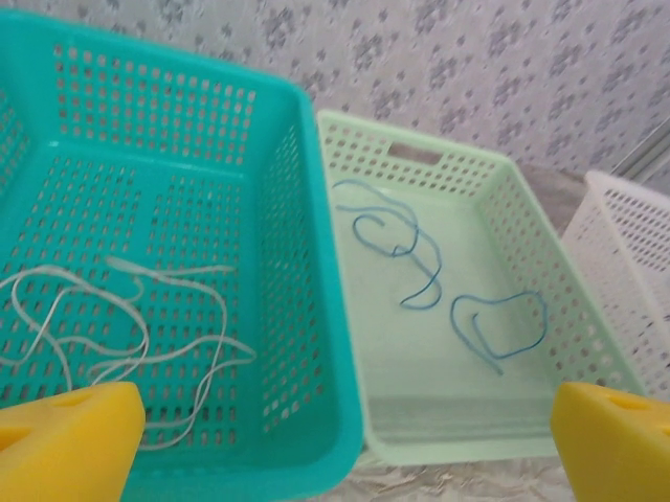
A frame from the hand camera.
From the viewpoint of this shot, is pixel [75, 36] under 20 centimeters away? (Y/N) N.
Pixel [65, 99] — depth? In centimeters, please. Approximately 36 centimeters.
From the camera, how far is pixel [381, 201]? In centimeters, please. Approximately 49 centimeters.
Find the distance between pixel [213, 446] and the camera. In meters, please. Approximately 0.27 meters.
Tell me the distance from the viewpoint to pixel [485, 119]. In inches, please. Approximately 25 inches.
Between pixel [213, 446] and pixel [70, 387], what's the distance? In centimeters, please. Approximately 10 centimeters.
